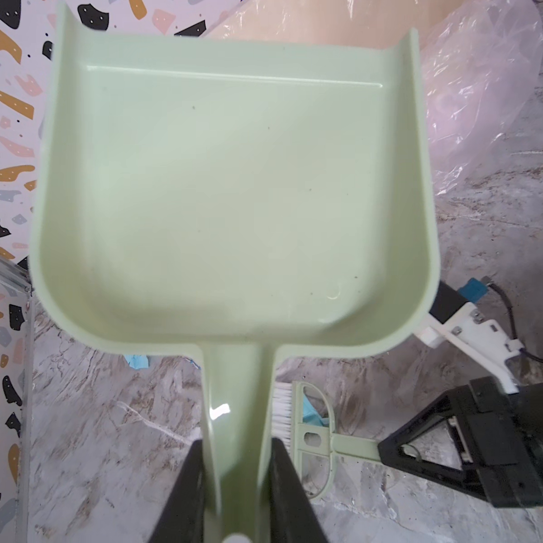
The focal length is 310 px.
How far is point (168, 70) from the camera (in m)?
0.118
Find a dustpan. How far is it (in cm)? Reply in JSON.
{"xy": [228, 188], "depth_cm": 11.5}
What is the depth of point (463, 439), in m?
0.201
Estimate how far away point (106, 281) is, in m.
0.106
